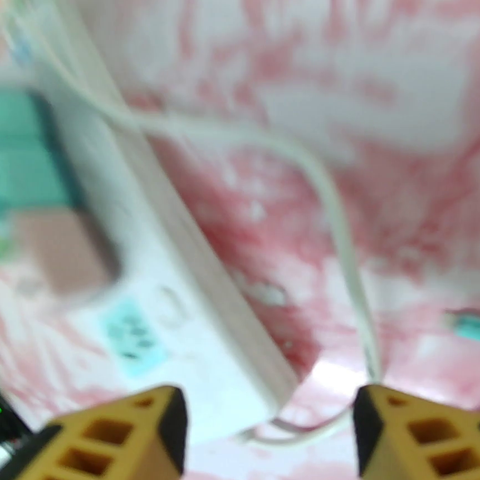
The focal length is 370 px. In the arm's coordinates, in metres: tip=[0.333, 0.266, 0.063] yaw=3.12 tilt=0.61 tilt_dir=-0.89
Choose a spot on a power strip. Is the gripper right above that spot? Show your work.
Power strip: at (175, 306)
Going straight down, the gripper lands at: (339, 338)
Offset right in the image ≈ -0.059 m
Offset up in the image ≈ 0.015 m
Image right, in the arm's axes = (cos(yaw), sin(yaw)) = (cos(3.12), sin(3.12)) = (-1.000, 0.022)
Image up, in the arm's axes = (-sin(yaw), cos(yaw)) = (-0.022, -1.000)
Move = offset right · image right + offset up · image up = -0.059 · (-1.000, 0.022) + 0.015 · (-0.022, -1.000) = (0.059, -0.016) m
Goal = tip + move = (0.333, 0.266) + (0.059, -0.016) = (0.392, 0.250) m
Distance to move = √(0.059² + (-0.016)²) = 0.061 m
Lined up (within 0.02 m)? 0.061 ≥ 0.02, so no
